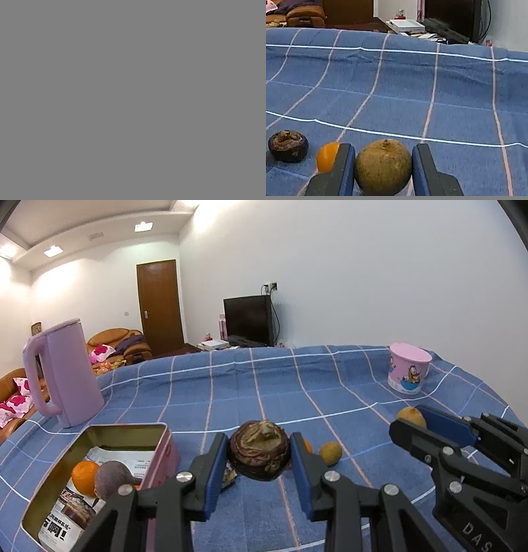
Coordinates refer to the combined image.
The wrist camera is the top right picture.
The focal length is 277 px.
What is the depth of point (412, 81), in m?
0.414
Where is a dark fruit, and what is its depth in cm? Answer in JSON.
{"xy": [287, 145], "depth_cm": 25.4}
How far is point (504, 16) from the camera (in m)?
1.467
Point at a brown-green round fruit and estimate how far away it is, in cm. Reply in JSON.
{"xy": [383, 169], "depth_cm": 10.8}
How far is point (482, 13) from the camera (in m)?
1.600
